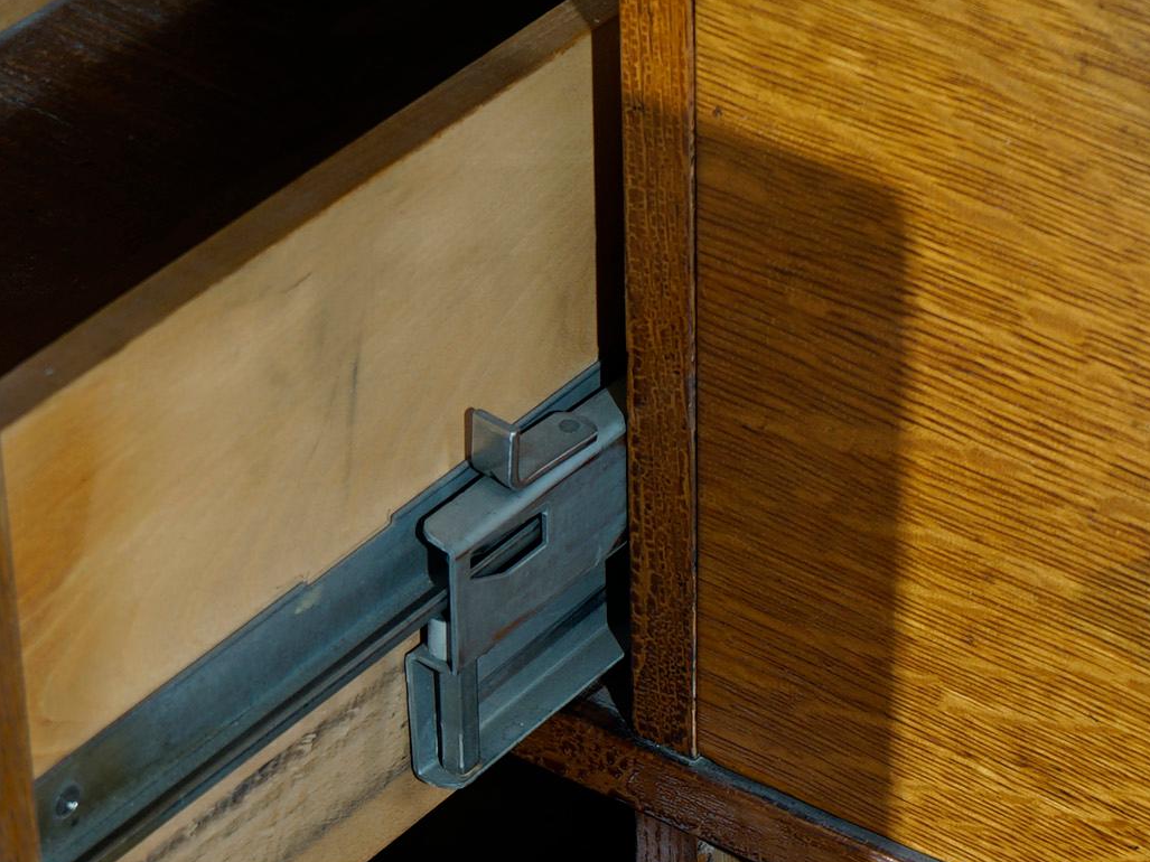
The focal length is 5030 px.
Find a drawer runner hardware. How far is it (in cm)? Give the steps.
Position in the image: (371, 603)
Endpoints: (44, 845), (622, 492)
Size in the image = sqrt((622 - 44)**2 + (845 - 492)**2) = 677 px
Actual size ~ 15.0 cm
Distance from the camera = focal length * actual size / size in the image = 5030 * 15.0 / 677 = 111.4 cm
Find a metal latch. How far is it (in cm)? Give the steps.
Position in the image: (519, 588)
Endpoints: (451, 785), (581, 400)
Size in the image = sqrt((581 - 451)**2 + (785 - 400)**2) = 406 px
Actual size ~ 9.3 cm
Distance from the camera = focal length * actual size / size in the image = 5030 * 9.3 / 406 = 115.2 cm
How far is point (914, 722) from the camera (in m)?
1.144
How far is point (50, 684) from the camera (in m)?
1.006
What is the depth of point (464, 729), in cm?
114.4
